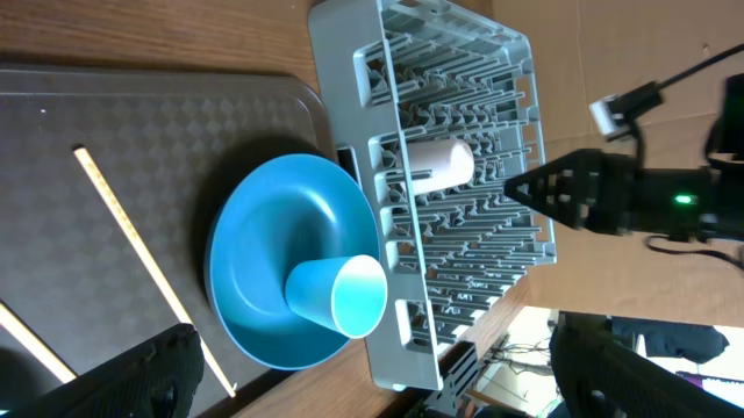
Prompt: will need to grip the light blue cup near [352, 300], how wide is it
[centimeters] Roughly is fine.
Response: 6 centimeters

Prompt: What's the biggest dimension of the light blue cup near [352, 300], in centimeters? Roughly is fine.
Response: 10 centimeters

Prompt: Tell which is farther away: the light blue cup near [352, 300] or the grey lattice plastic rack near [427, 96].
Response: The grey lattice plastic rack

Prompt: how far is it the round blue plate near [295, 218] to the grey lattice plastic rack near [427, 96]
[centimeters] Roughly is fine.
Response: 32 centimeters

